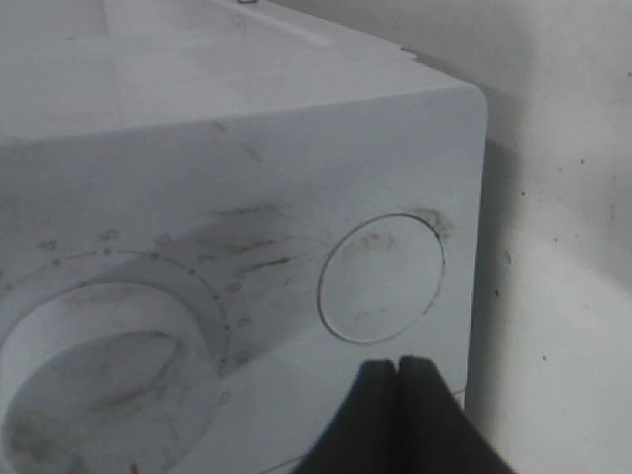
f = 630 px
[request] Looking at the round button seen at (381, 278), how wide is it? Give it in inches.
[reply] 1.4 in
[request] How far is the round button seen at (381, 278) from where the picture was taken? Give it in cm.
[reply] 15.3 cm
